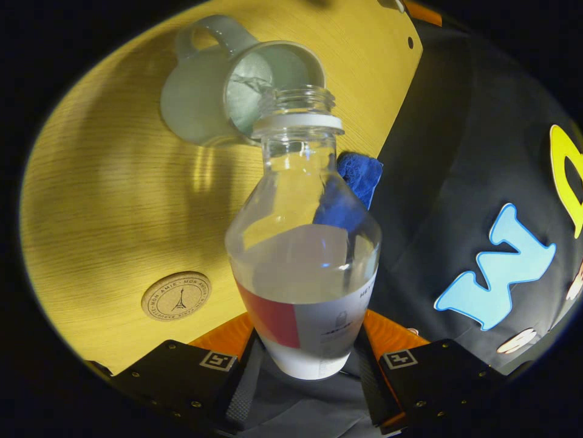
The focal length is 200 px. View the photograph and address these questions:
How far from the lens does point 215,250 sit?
0.216 m

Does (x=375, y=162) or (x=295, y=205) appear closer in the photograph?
(x=295, y=205)

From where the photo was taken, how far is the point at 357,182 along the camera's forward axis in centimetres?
32.2

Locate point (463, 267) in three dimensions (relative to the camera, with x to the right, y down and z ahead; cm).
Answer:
(40.2, 12.8, 30.6)

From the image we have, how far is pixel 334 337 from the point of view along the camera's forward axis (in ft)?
0.241

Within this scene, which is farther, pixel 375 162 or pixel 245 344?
pixel 375 162

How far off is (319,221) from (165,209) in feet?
0.471

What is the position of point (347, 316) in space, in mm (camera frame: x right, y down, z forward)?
(23, 47, 70)

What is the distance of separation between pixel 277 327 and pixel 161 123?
0.527 feet

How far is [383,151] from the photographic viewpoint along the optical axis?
40.4cm

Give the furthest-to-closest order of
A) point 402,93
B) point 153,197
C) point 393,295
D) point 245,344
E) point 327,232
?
point 393,295 > point 402,93 > point 153,197 > point 245,344 > point 327,232

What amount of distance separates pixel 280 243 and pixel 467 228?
0.459 m

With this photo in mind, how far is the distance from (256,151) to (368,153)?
27.7cm

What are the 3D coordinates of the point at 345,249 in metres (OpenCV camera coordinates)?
(0.018, 0.012, 0.062)

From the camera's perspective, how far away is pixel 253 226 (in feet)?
0.225

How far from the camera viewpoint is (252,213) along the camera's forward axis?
7.2cm

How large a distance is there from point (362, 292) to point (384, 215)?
16.00 inches

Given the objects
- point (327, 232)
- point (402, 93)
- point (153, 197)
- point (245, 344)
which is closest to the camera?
point (327, 232)

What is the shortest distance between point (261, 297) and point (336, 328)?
0.123 ft

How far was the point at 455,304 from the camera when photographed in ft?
1.029

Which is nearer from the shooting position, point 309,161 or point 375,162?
point 309,161

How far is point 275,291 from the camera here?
6.3cm

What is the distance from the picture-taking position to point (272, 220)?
2.62 inches
